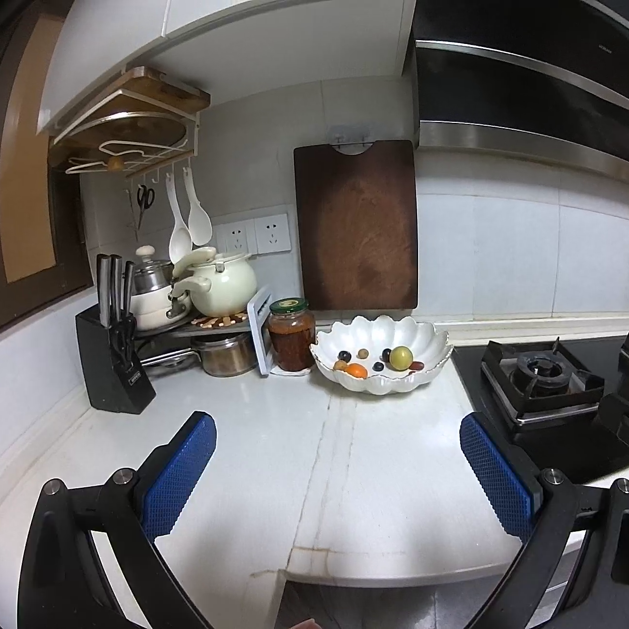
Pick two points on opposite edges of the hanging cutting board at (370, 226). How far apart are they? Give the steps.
Real size ≈ 26.6 cm
Endpoints: (297, 231), (417, 224)
Size in pixels = √((417 − 297)² + (231 − 224)²) = 120 px
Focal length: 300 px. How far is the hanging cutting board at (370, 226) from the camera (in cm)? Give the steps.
Distance = focal length × real size ÷ size in pixels = 300 × 26.6 ÷ 120 = 66.5 cm
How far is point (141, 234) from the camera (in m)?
0.618
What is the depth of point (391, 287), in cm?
66.7
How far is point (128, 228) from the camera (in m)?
0.613
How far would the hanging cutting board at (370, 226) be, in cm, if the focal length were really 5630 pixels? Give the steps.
Distance = focal length × real size ÷ size in pixels = 5630 × 26.6 ÷ 120 = 1248.0 cm
